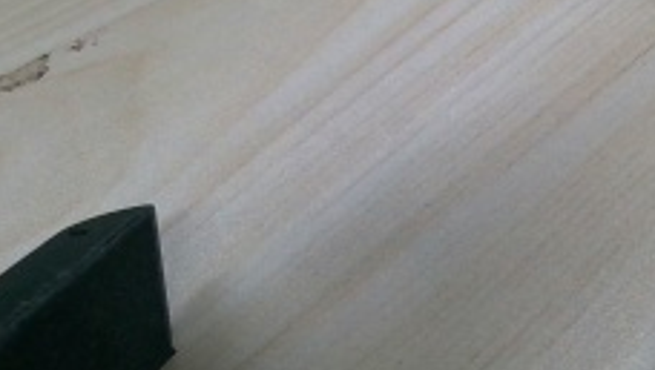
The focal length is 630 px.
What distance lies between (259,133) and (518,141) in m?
0.05

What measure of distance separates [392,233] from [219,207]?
0.03 meters

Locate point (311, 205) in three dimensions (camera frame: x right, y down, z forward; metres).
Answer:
(-0.002, 0.004, 0.111)

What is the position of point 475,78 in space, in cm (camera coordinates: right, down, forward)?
(2.9, -2.1, 11.9)

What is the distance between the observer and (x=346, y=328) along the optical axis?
0.330 feet

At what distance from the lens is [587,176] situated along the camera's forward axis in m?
0.11

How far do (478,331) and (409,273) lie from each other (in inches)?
0.58

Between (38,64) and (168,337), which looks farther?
(38,64)

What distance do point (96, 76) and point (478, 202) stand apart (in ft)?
0.26

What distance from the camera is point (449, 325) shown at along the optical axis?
0.10 metres

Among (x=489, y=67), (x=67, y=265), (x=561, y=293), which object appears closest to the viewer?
(x=67, y=265)

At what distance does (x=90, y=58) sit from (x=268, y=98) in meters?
0.04

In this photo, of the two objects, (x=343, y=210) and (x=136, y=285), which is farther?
(x=343, y=210)

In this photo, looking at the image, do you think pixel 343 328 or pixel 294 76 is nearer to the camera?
pixel 343 328

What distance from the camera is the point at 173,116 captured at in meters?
0.12

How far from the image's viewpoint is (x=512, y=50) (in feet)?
0.40

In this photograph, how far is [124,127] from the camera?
0.406 feet

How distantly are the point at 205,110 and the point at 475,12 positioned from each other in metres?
0.06

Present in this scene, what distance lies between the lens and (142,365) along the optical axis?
8.4 centimetres

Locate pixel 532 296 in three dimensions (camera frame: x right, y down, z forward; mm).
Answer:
(34, 18, 99)

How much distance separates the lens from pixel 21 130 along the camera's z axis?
126 millimetres

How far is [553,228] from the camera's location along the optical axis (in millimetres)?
103

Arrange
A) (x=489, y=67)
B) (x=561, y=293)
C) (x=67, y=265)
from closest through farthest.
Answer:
(x=67, y=265) → (x=561, y=293) → (x=489, y=67)
